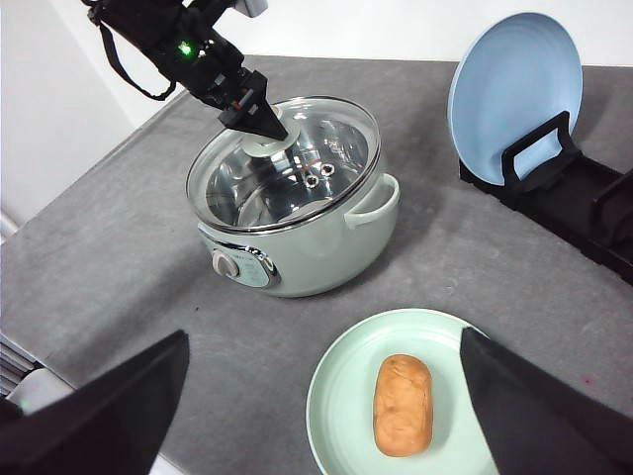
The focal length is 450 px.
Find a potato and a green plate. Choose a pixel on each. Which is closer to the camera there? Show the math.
Potato: at (403, 404), depth ≈ 38.6 cm
Green plate: at (336, 397), depth ≈ 45.3 cm
Comparison: 38.6 < 45.3
Answer: potato
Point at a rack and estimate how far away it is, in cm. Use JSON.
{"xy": [574, 198], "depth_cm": 54.3}
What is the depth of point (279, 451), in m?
0.444
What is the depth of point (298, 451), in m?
0.438
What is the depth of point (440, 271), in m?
0.534
